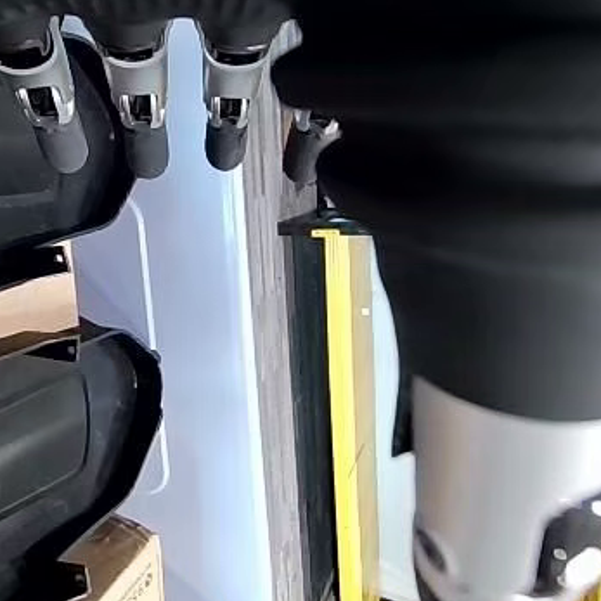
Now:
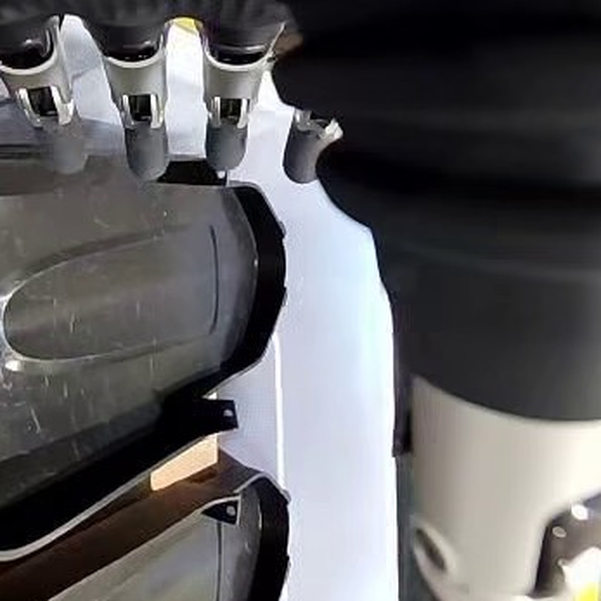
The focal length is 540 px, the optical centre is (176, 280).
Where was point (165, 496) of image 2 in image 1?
[4, 342]
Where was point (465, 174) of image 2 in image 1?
on the gripper
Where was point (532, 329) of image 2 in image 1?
on the gripper
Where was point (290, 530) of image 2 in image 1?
[162, 387]
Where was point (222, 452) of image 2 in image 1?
[90, 320]
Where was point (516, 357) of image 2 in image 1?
on the gripper
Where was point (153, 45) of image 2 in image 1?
on the gripper
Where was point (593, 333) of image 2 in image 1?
on the gripper
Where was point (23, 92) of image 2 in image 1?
on the gripper
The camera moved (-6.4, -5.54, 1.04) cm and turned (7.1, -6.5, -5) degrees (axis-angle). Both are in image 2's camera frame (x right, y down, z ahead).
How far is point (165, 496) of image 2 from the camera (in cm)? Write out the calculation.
In image 1: (4, 342)
Lens distortion: small
With the camera's turn undone = (4, 342) rotated by (-7.1, 6.5, 5) degrees = (59, 396)
Shift in x = 59 - 165 = -106 px
Pixels from centre = 59 - 176 = -117 px
Depth = (focal length · move right - pixels from centre · move ahead) / shift = (540 · (-6.4) - (-117) · 1.04) / (-106) = (-3456 - (-121.68)) / (-106) = -3334.32 / (-106) = 31.5 cm
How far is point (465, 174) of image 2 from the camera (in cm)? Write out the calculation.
In image 1: it moves with the camera, so can't triangulate
Depth ≈ 5.4 cm
